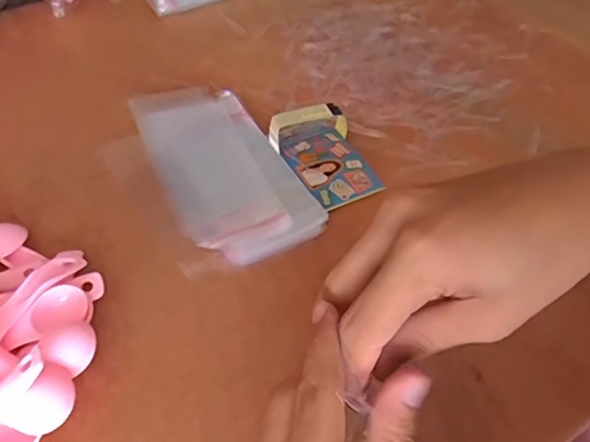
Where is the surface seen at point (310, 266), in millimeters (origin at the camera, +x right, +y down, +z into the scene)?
(12, 35, 416)

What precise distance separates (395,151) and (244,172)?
142 mm

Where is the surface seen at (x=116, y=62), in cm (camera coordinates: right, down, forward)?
(-21.2, -19.0, 64.9)

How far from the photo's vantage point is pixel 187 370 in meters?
0.358

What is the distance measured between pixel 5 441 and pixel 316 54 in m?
0.485

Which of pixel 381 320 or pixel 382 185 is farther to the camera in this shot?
pixel 382 185

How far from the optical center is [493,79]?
0.589 m

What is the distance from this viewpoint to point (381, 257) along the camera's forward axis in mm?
230

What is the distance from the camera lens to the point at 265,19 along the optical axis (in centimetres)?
70.0

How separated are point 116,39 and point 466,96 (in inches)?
17.27

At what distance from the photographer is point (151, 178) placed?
0.484m

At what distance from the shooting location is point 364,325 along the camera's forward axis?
0.216 meters

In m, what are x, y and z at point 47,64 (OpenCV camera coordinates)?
(-0.291, -0.185, 0.646)

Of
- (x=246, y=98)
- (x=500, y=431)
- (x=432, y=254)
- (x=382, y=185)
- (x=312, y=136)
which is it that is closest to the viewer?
(x=432, y=254)

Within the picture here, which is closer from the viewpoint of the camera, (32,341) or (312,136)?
(32,341)

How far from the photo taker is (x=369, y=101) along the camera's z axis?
555mm

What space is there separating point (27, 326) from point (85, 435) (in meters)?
0.083

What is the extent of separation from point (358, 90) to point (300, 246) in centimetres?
22.9

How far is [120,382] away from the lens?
1.169 feet

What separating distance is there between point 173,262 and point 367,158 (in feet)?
0.654

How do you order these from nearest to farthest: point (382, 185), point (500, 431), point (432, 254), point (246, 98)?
point (432, 254), point (500, 431), point (382, 185), point (246, 98)

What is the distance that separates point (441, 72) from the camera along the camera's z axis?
0.591 metres

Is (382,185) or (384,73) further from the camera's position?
(384,73)
